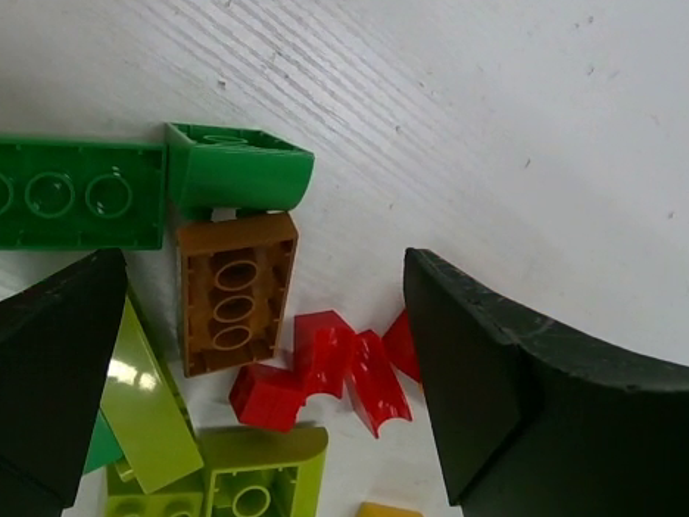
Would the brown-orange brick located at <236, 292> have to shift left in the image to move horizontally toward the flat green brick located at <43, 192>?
yes
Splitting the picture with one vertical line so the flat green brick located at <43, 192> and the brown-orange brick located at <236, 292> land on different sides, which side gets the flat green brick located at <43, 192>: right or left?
left
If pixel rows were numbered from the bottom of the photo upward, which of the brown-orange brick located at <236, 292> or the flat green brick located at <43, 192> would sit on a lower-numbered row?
the brown-orange brick
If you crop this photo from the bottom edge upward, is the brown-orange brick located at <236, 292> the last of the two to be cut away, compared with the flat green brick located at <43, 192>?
no
